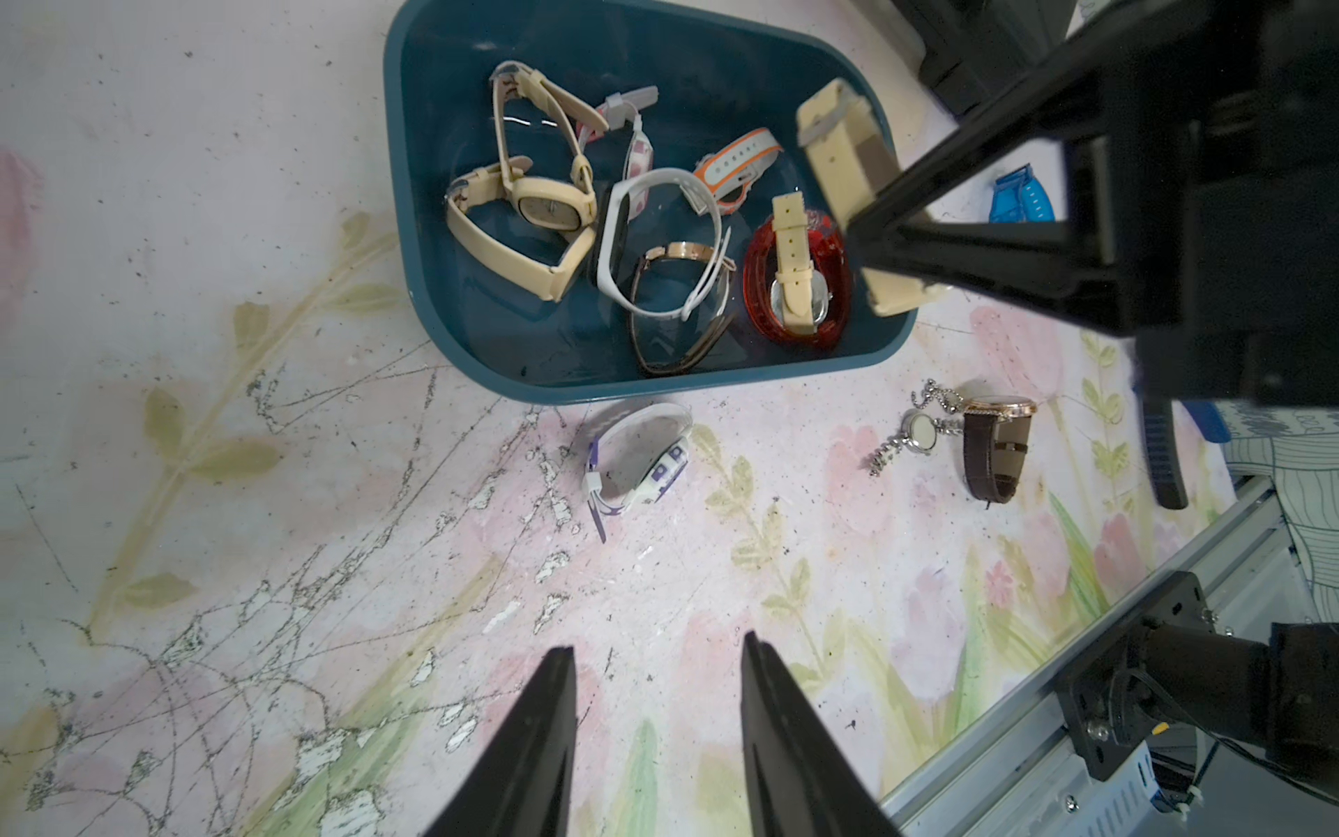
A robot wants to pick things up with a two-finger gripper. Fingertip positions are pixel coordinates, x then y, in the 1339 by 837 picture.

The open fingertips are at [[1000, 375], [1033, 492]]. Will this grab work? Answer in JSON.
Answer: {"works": false, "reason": "slips"}

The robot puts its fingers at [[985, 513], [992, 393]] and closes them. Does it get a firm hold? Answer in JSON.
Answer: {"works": true}

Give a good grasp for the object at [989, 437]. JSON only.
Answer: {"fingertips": [[968, 388], [1006, 509]]}

